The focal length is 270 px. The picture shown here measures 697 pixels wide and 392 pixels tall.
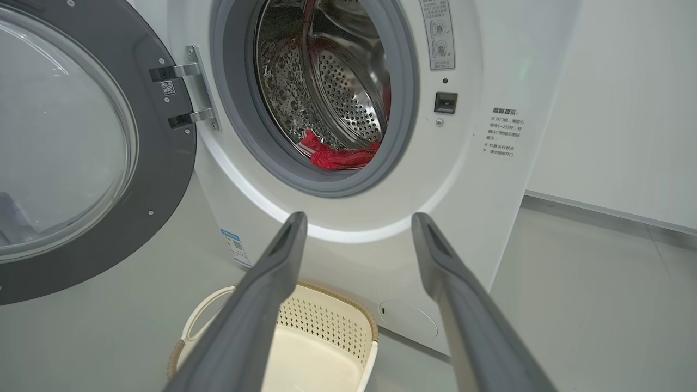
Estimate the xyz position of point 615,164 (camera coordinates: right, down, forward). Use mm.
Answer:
(684, -77, 653)

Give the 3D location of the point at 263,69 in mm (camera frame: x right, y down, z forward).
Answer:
(-149, -222, 472)

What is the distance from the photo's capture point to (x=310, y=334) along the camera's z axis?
1.674 ft

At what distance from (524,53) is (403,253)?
0.268m

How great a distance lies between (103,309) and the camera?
23.49 inches

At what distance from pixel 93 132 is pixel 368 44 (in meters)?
0.544

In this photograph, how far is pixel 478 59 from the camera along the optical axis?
0.229m

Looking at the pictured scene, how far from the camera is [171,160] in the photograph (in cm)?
40.9

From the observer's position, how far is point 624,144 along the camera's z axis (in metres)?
0.621

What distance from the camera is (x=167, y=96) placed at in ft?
1.254

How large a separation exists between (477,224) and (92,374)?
72.5cm

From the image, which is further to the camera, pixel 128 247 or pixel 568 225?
pixel 568 225

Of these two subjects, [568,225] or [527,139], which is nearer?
[527,139]

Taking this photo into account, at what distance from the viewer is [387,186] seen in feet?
1.171

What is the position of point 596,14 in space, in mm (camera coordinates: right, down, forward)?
(527, -382, 530)

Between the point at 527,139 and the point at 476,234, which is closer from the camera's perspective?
the point at 527,139

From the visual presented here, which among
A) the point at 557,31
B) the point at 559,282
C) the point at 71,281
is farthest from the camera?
the point at 559,282

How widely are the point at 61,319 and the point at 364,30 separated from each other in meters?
0.959

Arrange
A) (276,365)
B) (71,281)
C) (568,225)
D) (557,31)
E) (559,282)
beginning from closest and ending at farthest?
(557,31) → (71,281) → (276,365) → (559,282) → (568,225)

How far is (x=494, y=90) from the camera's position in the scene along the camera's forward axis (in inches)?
9.05

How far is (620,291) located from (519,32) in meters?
0.713

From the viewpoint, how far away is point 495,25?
207 millimetres

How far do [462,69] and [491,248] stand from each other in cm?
20.1
